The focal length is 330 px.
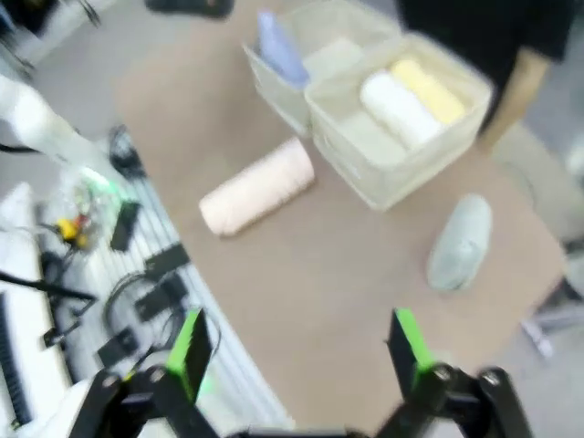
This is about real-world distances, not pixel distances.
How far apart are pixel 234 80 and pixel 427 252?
0.601m

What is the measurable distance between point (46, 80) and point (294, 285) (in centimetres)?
373.1

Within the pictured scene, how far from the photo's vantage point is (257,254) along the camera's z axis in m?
0.599

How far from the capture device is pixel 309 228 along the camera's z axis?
598 millimetres

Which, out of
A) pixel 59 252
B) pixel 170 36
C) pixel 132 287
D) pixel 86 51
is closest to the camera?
pixel 132 287

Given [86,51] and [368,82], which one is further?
[86,51]

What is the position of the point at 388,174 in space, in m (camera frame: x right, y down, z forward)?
(0.140, -0.075, 0.469)

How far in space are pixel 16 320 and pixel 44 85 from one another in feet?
10.276

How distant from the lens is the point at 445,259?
1.423 ft

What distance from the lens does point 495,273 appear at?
50.9 centimetres

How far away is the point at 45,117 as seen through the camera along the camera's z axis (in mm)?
630

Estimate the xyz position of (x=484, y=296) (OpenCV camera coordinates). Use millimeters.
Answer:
(331, 121, 501)

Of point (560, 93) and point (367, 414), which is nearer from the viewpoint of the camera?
point (367, 414)

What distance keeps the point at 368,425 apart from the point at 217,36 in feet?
3.398

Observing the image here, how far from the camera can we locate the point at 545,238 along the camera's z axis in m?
0.508

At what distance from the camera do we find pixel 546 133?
58.64 inches

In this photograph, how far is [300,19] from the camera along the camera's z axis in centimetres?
65.0

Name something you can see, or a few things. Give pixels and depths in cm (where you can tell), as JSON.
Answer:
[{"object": "pink roll", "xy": [257, 186], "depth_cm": 56.5}, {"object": "grey-green towel", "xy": [458, 242]}]
